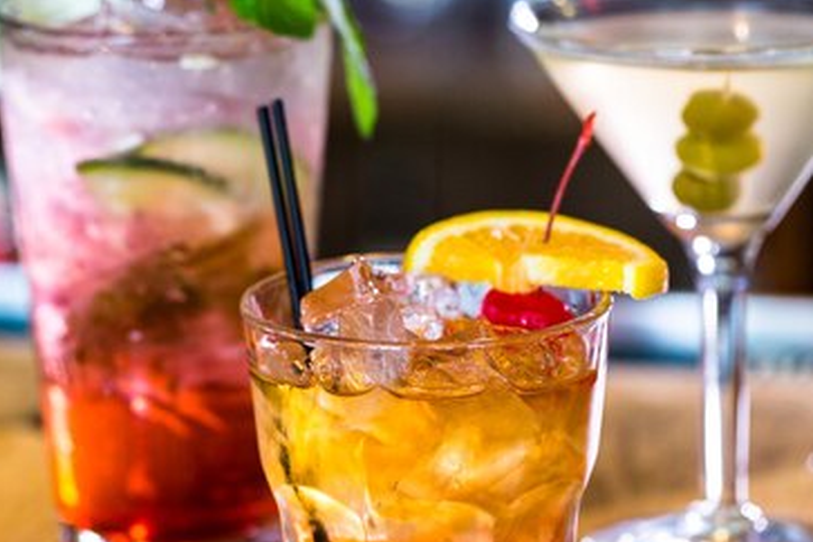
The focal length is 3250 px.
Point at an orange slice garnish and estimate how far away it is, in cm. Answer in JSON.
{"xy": [536, 256], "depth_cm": 76.8}
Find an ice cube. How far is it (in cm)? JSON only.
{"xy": [354, 305], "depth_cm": 75.4}
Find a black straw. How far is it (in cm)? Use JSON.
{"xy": [298, 287], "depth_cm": 77.8}
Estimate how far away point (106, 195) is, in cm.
83.4
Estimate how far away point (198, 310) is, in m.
0.840
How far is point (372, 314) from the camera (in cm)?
75.0
